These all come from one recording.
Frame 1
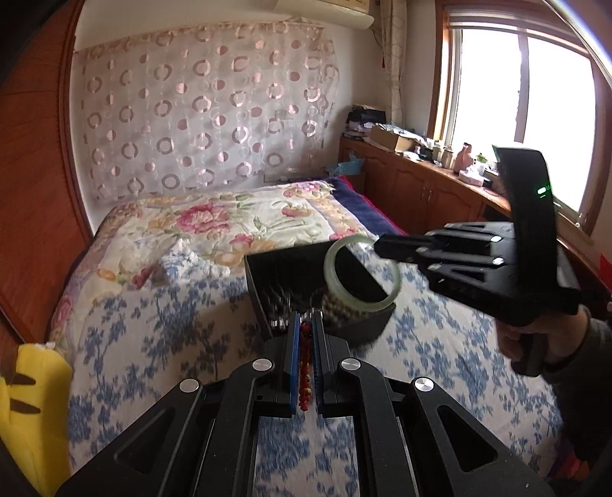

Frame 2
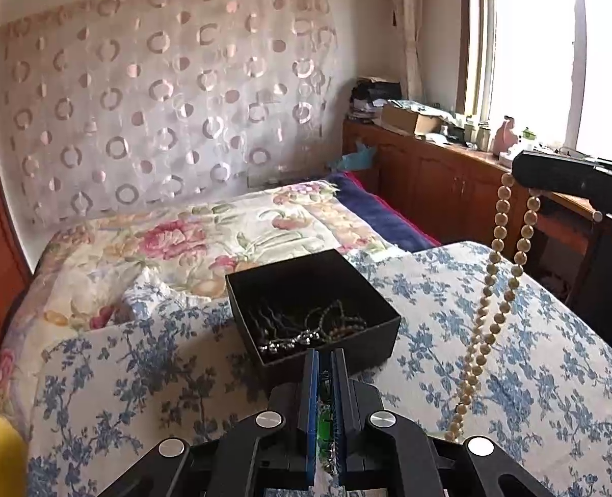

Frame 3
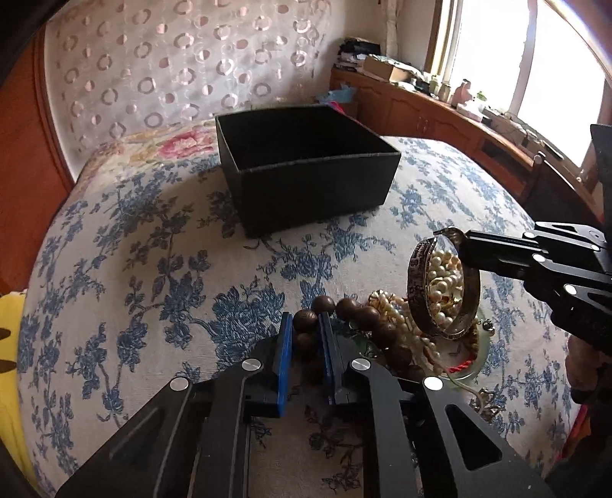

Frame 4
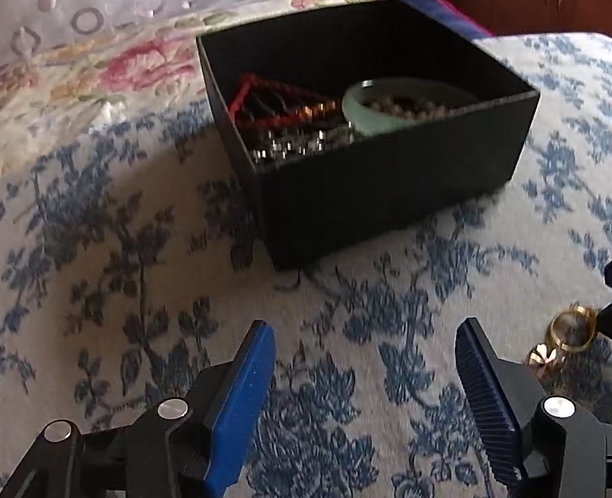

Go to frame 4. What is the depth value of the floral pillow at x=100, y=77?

3.0 ft.

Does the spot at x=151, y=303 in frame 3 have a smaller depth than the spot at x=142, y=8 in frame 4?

Yes.

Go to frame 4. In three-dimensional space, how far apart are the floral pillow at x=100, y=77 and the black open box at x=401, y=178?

3.5 ft.

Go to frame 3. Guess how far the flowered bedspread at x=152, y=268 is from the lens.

0.5 ft.

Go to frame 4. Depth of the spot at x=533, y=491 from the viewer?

0.2 ft.

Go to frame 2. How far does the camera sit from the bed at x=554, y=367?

0.8 ft.

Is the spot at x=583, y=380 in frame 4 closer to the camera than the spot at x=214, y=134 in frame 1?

Yes.

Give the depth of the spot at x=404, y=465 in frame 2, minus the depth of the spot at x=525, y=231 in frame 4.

-0.4 ft.

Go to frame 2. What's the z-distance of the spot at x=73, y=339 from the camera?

1.0 ft.

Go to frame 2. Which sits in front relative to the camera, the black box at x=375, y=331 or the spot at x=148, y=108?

The black box at x=375, y=331.

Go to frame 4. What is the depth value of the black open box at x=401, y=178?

0.5 ft.

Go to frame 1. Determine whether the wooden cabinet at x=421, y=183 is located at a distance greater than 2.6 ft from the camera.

Yes.

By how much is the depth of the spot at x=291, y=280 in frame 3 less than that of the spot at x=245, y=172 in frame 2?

6.5 ft.

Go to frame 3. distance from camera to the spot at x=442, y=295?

0.4 ft.

